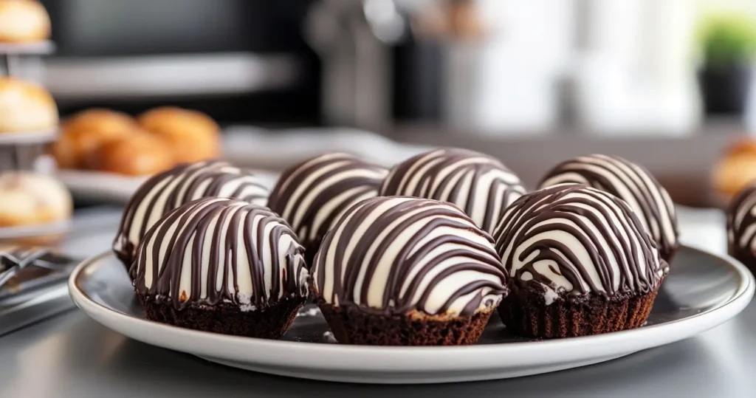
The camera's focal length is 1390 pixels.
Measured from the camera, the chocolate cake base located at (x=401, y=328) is 46.3 cm away.
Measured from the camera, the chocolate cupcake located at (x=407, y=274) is 46.2 cm away.
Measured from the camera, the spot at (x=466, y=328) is 47.2 cm away.
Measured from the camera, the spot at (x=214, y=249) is 48.5 cm away.
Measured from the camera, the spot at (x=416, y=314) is 46.2 cm away.
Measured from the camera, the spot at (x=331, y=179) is 58.0 cm away.
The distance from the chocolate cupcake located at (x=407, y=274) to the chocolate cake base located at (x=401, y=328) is 1.8 cm.
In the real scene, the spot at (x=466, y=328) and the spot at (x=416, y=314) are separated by 2.1 cm, point to point.
